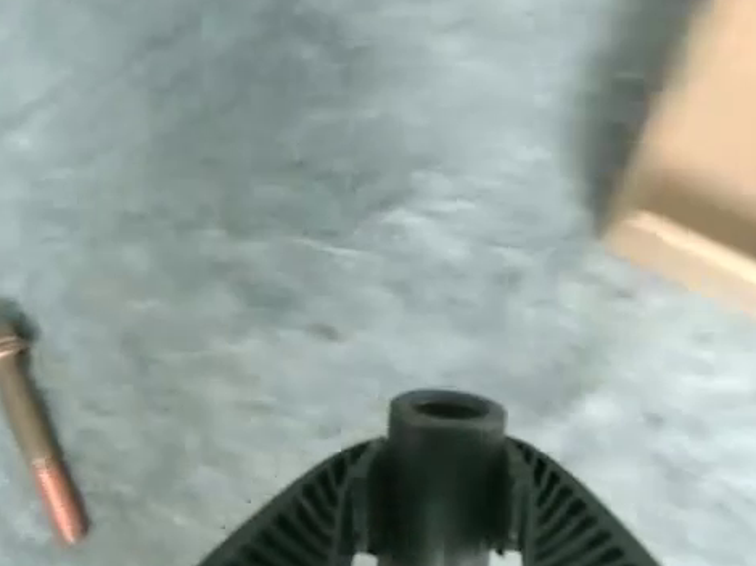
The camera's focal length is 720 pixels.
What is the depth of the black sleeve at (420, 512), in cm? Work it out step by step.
Real span ≈ 2.4 cm
Opposite edges: (363, 515), (513, 509)
Span in pixels = √((513 − 363)² + (515 − 509)²) = 150 px
Depth = focal length × real span ÷ span in pixels = 720 × 2.4 ÷ 150 = 11.5 cm
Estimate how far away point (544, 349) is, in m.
0.24
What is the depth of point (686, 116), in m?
0.24
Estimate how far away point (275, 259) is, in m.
0.24
